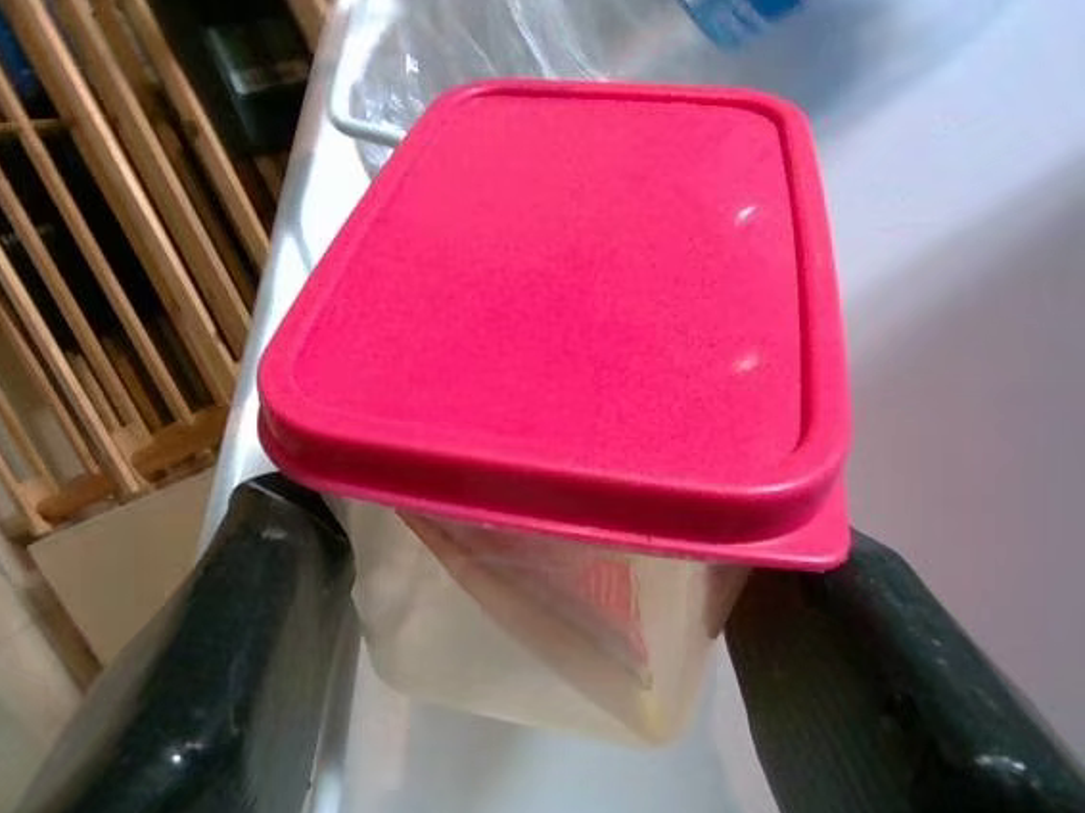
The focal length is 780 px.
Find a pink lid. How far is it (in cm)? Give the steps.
Location: (568, 326)
Opposite edges: (293, 309), (840, 331)
Apparent span = √((840 - 293)² + (331 - 309)²) = 547 px
Physical span ≈ 6.1 cm
Depth = focal length × physical span / apparent span = 780 × 6.1 / 547 = 8.7 cm
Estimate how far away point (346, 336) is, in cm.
8.6
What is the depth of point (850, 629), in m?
0.070
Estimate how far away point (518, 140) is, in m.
0.118
